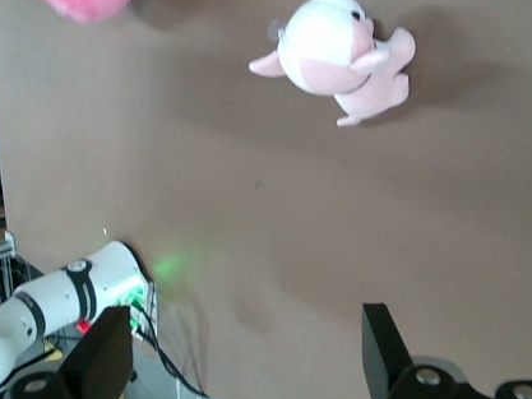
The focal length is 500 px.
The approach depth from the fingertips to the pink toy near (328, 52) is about 35.7 cm.
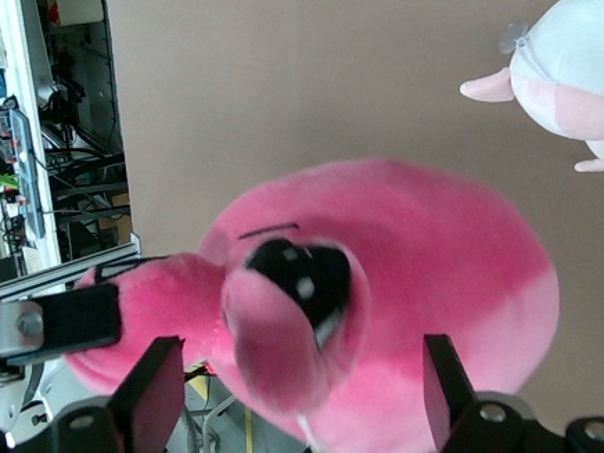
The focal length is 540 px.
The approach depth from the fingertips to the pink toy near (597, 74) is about 18.4 cm.
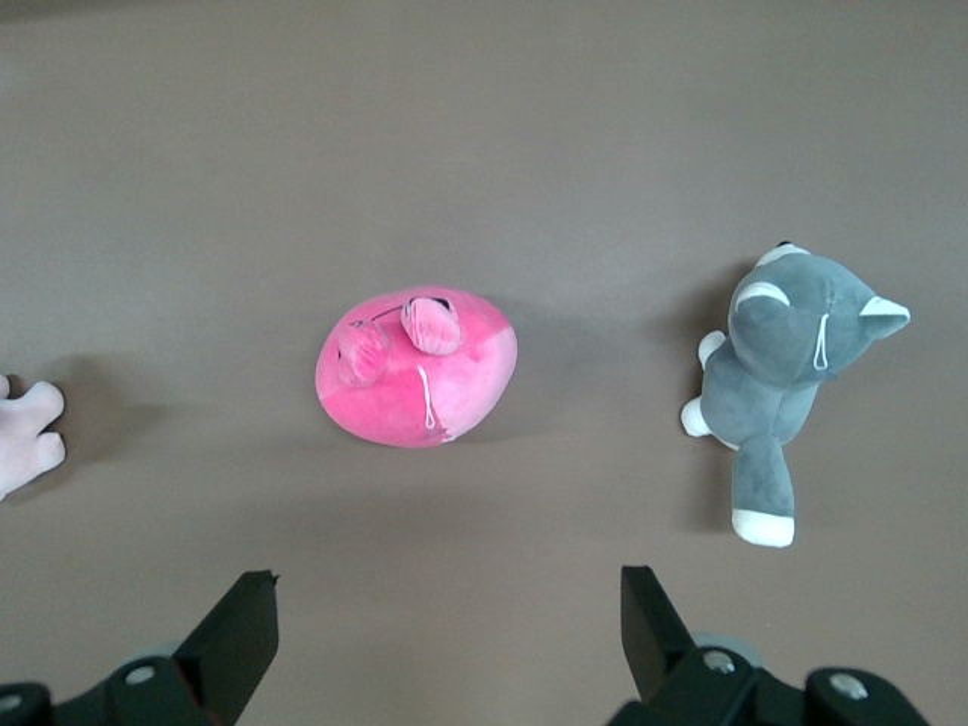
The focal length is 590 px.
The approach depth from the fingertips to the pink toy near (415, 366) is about 31.1 cm.
